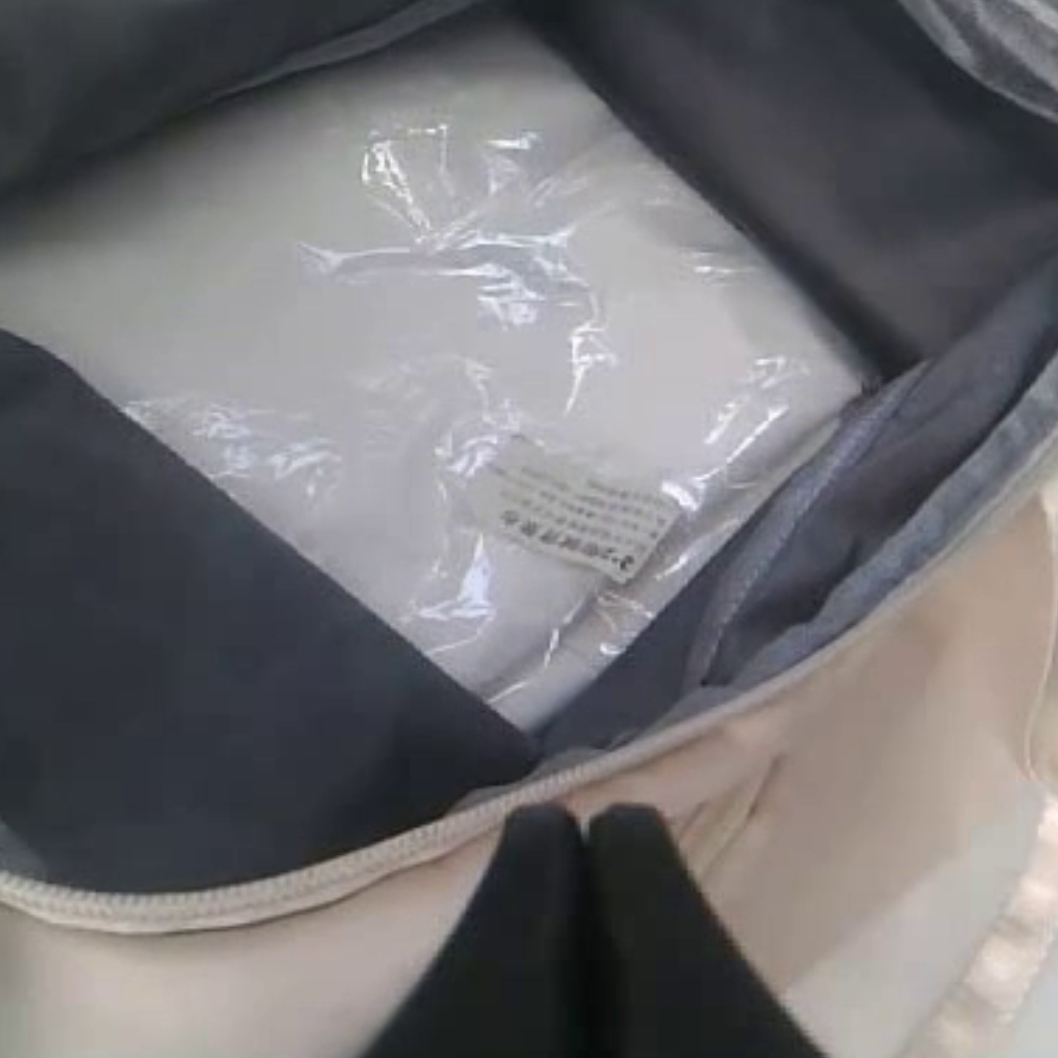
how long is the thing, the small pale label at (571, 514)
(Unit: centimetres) Around 4.8 centimetres long.
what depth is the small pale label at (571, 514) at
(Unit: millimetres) It's roughly 335 millimetres from the lens.
